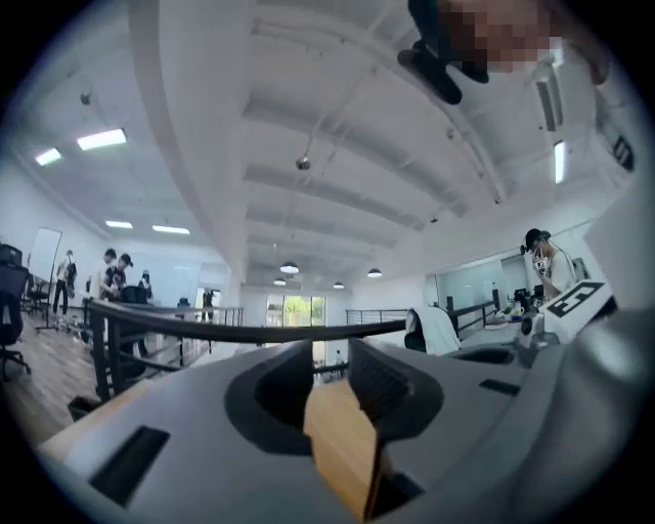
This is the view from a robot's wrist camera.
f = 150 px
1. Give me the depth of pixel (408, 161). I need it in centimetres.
232.4 cm, roughly.
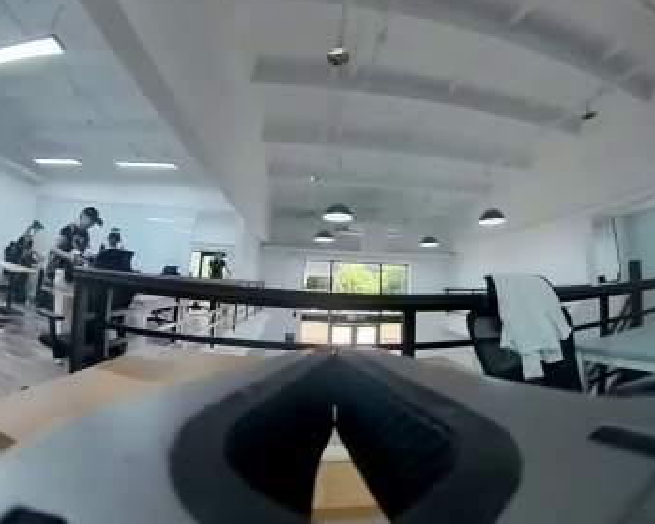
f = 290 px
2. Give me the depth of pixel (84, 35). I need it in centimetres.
199.8 cm, roughly.
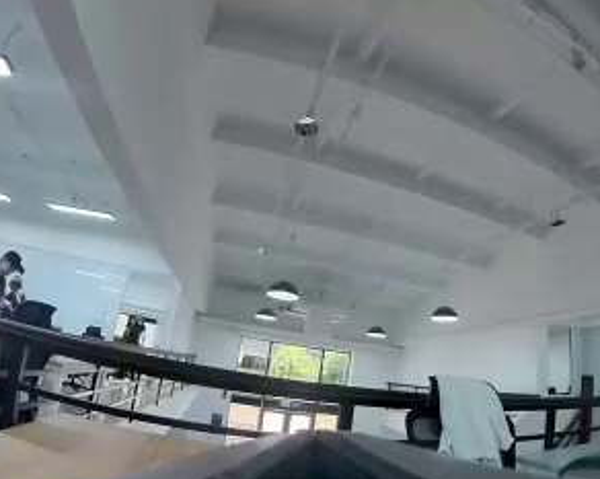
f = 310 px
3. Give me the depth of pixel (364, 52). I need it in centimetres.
247.5 cm, roughly.
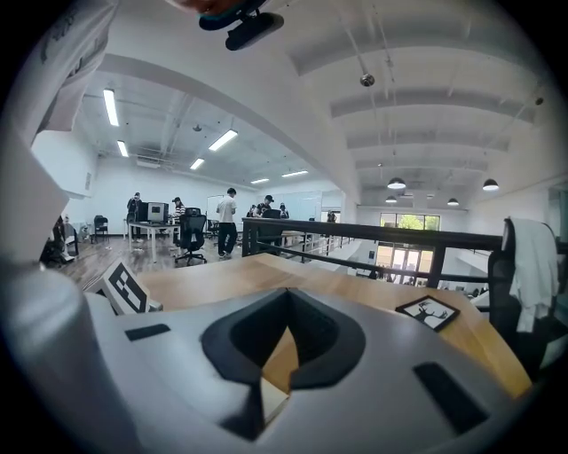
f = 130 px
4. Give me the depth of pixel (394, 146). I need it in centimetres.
298.7 cm, roughly.
